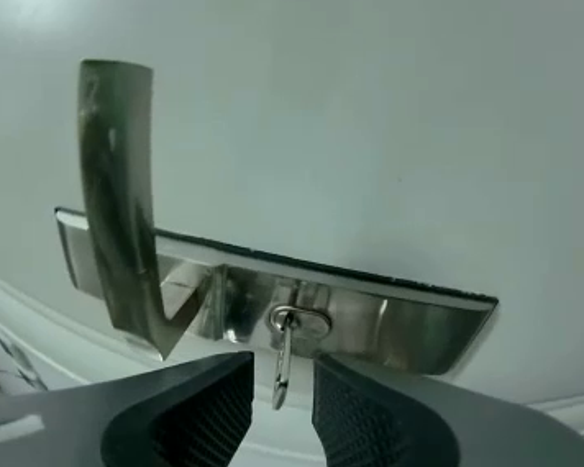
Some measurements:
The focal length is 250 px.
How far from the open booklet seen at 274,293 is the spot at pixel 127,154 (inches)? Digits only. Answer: not in this picture
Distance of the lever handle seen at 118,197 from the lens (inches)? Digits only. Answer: 3.4
